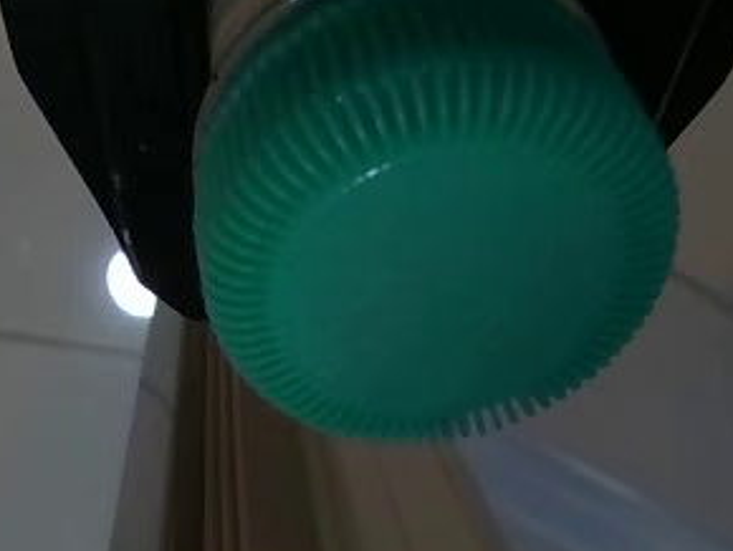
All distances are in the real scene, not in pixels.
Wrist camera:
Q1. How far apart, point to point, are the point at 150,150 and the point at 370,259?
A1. Roughly 21 mm in a straight line.

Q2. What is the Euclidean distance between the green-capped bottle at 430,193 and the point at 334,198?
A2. Around 6 mm.

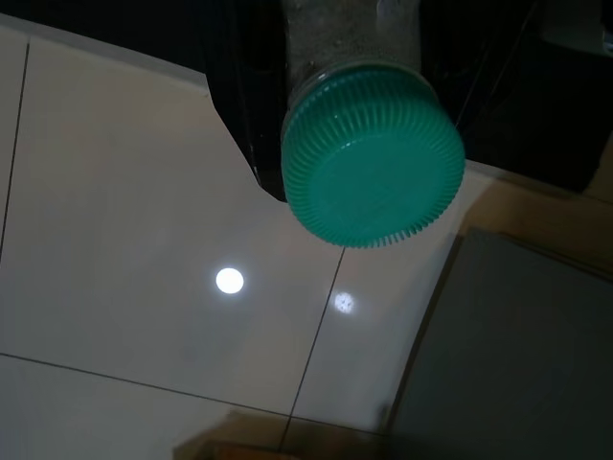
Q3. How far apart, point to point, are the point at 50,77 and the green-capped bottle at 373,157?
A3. Roughly 722 mm in a straight line.

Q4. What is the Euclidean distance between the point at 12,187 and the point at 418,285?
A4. Around 742 mm.

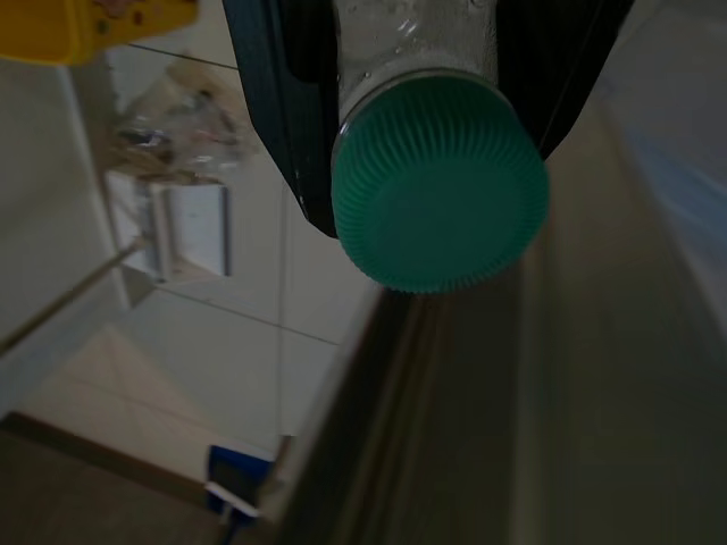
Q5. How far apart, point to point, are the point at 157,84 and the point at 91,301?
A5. Roughly 499 mm in a straight line.

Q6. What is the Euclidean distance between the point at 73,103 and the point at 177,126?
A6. Around 224 mm.

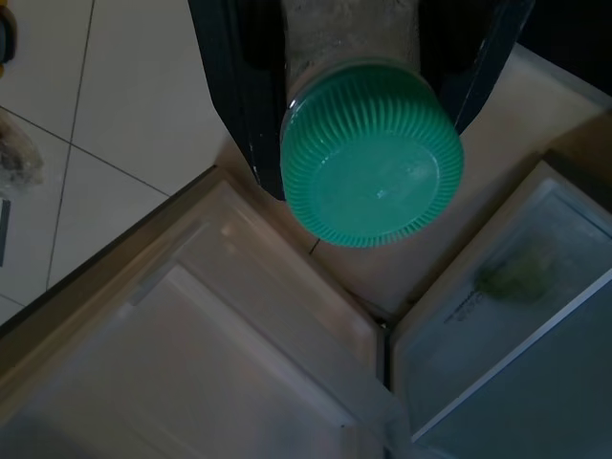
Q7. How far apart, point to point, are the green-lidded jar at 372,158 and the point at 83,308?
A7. Roughly 437 mm in a straight line.

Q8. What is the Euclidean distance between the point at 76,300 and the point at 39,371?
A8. Around 86 mm.

